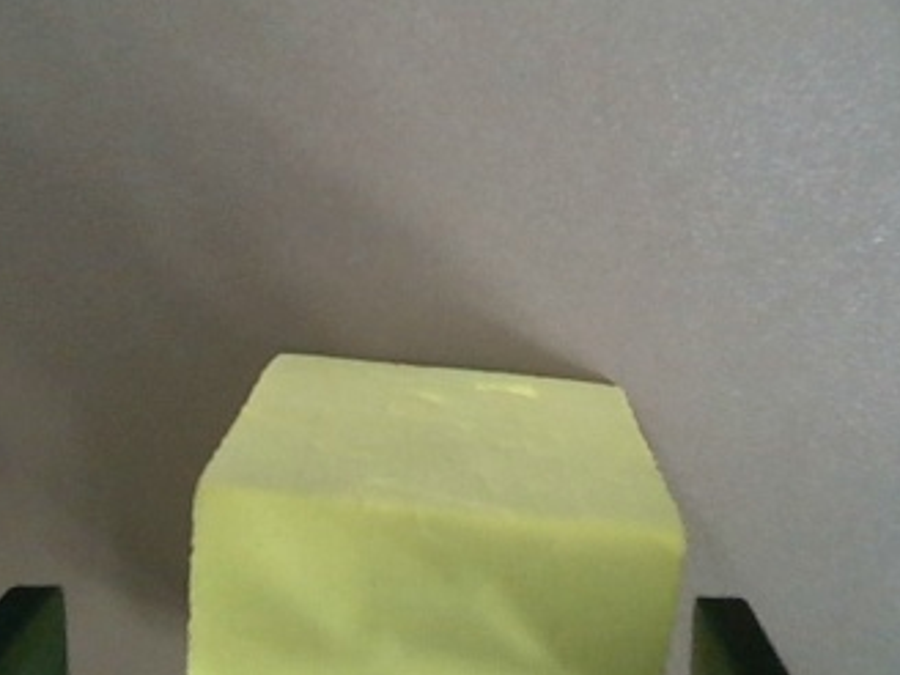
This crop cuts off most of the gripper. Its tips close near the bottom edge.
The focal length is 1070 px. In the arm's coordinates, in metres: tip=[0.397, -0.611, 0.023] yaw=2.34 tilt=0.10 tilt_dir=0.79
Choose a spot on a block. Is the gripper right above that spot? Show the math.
Block: at (426, 651)
Where the gripper would land: (380, 649)
Offset right in the image ≈ 0.008 m
Offset up in the image ≈ 0.017 m
Image right, in the arm's axes = (cos(yaw), sin(yaw)) = (cos(2.34), sin(2.34)) = (-0.696, 0.718)
Image up, in the arm's axes = (-sin(yaw), cos(yaw)) = (-0.718, -0.696)
Move = offset right * image right + offset up * image up = 0.008 * (-0.696, 0.718) + 0.017 * (-0.718, -0.696) = (-0.018, -0.006) m
New position = tip + move = (0.397, -0.611) + (-0.018, -0.006) = (0.379, -0.617) m
Length of the move = sqrt((-0.018)^2 + (-0.006)^2) = 0.019 m
Lined up (within 0.02 m)? 0.019 < 0.02, so yes
